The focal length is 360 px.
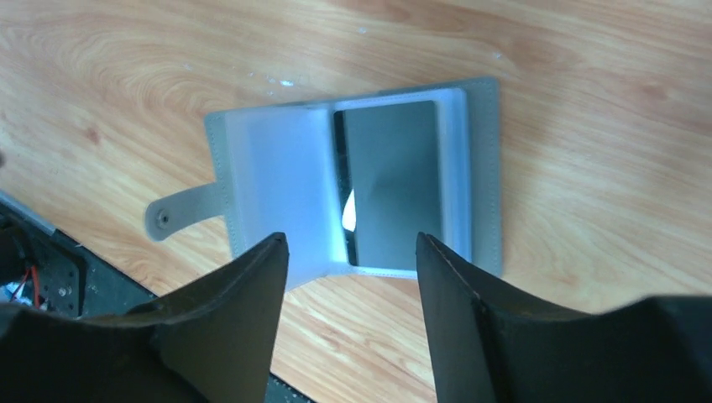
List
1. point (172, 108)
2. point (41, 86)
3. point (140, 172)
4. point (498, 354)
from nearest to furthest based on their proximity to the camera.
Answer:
point (498, 354) < point (172, 108) < point (140, 172) < point (41, 86)

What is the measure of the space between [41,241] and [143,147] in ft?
0.62

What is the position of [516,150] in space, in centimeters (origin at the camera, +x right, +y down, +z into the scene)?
(7.8, -2.3, 17.0)

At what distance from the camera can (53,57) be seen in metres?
0.29

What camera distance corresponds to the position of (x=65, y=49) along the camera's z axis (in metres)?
0.28

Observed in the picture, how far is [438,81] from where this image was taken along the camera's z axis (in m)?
0.18

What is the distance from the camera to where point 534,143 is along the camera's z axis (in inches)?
6.55

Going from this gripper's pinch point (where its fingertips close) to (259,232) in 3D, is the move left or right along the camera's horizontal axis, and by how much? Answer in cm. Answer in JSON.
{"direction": "left", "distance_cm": 4.3}

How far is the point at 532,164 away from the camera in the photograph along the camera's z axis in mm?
169

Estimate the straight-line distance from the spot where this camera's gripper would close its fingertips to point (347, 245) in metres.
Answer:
0.06

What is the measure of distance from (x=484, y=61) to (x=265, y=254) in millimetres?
131

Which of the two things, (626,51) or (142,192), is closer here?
(626,51)

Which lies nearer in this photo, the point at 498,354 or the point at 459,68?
the point at 498,354

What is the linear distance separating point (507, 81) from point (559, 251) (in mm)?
85

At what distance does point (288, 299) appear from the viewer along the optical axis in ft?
0.83

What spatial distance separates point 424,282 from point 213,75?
0.19 m

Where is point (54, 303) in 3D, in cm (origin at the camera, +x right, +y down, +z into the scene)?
(-31.4, 11.0, 37.5)

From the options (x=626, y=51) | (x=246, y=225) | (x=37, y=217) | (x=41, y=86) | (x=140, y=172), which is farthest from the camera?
(x=37, y=217)

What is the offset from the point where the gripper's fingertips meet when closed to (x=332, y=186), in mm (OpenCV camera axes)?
(-5, -25, 55)

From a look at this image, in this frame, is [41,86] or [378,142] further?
[41,86]

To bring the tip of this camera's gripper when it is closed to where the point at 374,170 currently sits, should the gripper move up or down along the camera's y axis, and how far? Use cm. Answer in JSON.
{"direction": "up", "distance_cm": 3.3}

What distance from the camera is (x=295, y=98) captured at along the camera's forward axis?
0.21m

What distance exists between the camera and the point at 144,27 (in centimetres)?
24.6

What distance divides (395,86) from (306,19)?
2.47 inches

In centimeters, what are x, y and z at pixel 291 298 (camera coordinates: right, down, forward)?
(-4.2, 6.9, 25.1)

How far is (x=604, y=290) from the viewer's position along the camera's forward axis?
0.17 metres

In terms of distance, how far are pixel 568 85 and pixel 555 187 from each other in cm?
4.6
